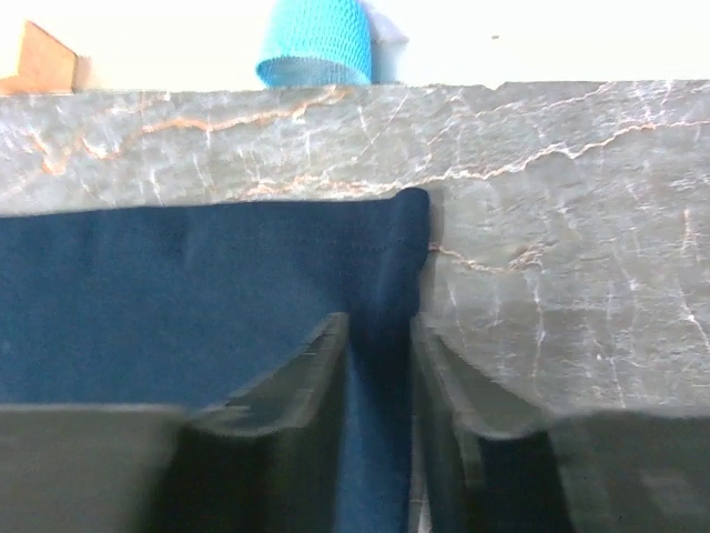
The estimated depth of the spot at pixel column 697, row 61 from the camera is 6.1 in.
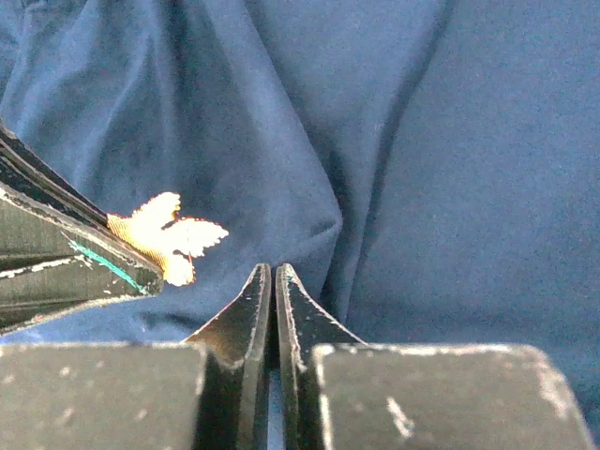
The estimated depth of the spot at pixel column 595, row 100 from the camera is 6.8 in.
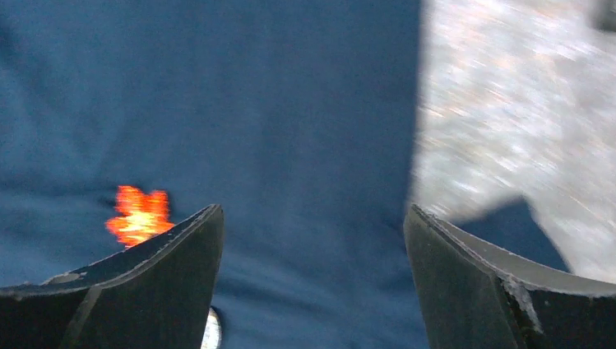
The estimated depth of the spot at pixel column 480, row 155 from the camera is 8.3 in.
